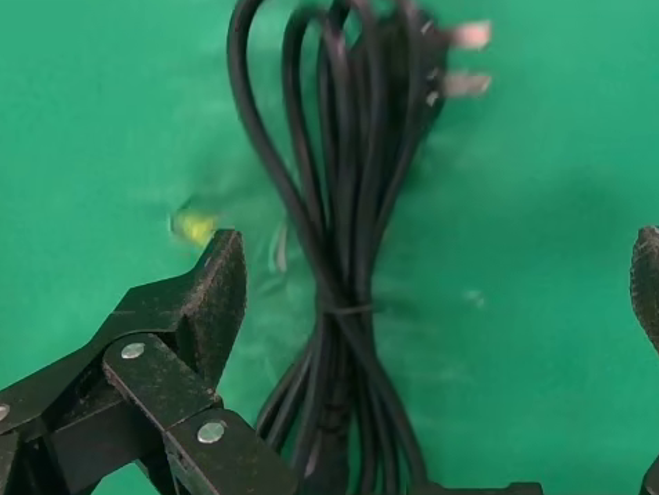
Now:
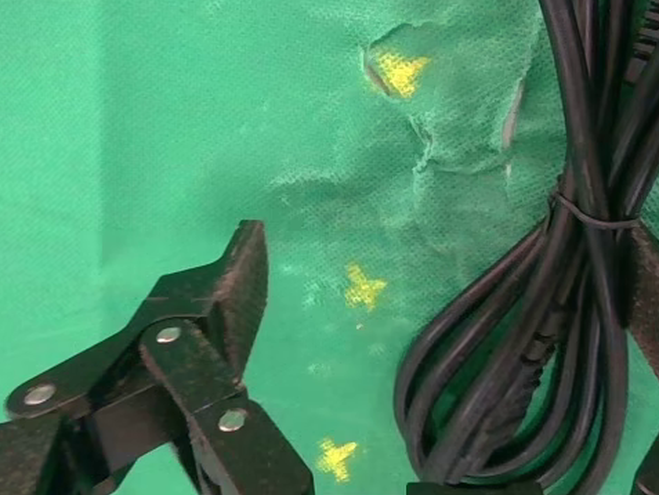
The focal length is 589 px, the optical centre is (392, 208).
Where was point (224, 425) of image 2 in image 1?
on the gripper
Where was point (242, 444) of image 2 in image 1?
on the gripper
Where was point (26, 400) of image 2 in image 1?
on the gripper
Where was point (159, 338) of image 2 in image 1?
on the gripper
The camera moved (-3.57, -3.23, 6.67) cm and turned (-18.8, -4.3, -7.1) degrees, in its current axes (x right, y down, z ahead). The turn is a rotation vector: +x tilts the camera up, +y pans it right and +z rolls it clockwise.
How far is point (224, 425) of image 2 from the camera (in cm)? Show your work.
Same point in image 1: it moves with the camera, so can't triangulate
Depth ≈ 8.6 cm
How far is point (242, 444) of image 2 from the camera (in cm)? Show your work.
Same point in image 1: it moves with the camera, so can't triangulate
Depth ≈ 8.2 cm
